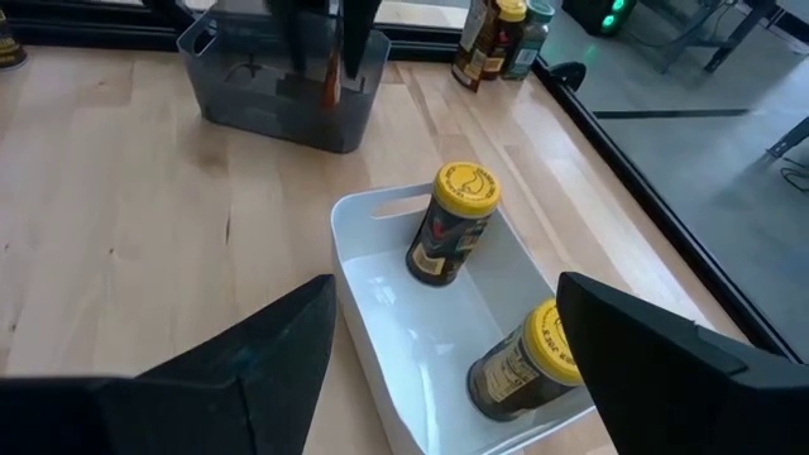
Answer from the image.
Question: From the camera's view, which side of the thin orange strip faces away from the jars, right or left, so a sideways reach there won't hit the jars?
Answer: left

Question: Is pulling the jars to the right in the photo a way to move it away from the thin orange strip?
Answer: yes

